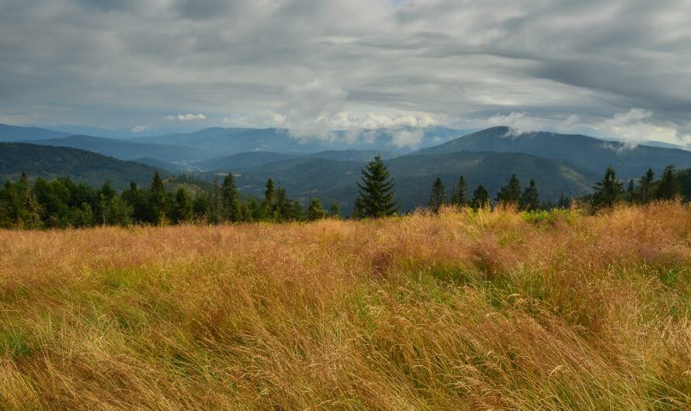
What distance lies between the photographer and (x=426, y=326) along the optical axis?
2877 millimetres

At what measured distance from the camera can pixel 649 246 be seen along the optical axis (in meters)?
4.88

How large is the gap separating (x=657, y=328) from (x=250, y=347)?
11.4 feet

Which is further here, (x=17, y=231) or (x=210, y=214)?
(x=210, y=214)

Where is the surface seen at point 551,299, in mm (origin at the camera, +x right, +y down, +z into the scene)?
(2132, 976, 3369)

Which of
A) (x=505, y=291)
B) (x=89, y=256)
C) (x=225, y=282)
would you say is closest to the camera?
(x=505, y=291)

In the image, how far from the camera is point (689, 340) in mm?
2406

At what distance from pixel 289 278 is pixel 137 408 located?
2170 mm

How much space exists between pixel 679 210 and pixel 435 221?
5.65 meters

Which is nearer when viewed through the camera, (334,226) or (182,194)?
(334,226)

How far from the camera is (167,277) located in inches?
195

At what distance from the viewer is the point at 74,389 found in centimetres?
244

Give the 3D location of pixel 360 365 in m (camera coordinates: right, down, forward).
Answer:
(0.11, 1.19, 2.42)

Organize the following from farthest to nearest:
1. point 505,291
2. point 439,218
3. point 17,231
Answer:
1. point 17,231
2. point 439,218
3. point 505,291

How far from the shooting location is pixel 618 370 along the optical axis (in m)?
2.36

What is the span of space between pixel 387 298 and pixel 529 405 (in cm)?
179

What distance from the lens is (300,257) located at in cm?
538

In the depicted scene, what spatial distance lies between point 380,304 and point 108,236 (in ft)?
30.0

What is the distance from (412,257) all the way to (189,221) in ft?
45.1

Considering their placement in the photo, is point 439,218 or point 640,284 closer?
point 640,284

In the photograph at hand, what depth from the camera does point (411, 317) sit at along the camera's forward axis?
2.99 metres

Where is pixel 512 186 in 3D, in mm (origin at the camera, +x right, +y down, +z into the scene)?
(40926, -4653, 79688)

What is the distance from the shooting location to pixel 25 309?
4.16 metres
